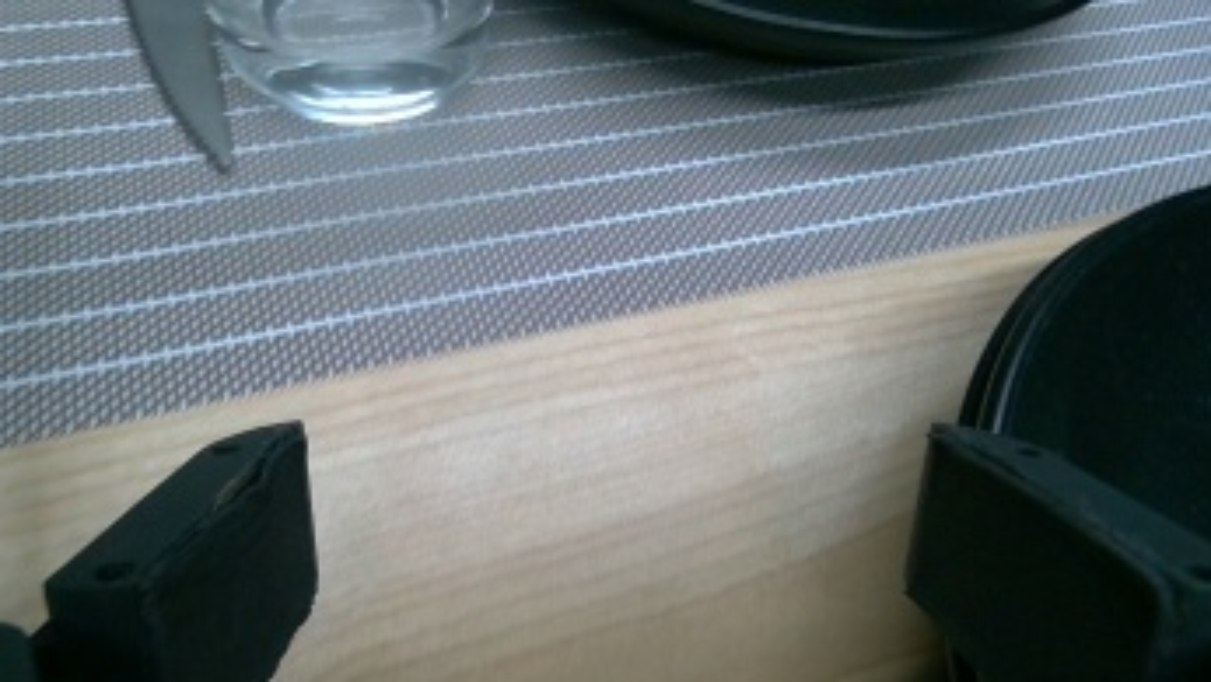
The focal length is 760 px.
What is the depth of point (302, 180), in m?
0.167
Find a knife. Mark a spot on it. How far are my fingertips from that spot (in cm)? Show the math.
Where the fingertips would meet: pixel (604, 470), depth: about 11.4 cm
Knife: pixel (201, 113), depth: about 17.3 cm
Ahead = object depth - fingertip depth = 17.3 - 11.4 = 5.9 cm
Right of the fingertips: about -8.7 cm
Down from the fingertips: about -7.8 cm
Total distance = sqrt(ahead^2 + right^2 + down^2) = sqrt(5.9^2 + (-8.7)^2 + (-7.8)^2) = 13.1 cm
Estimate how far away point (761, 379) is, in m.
0.155
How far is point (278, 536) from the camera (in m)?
0.086
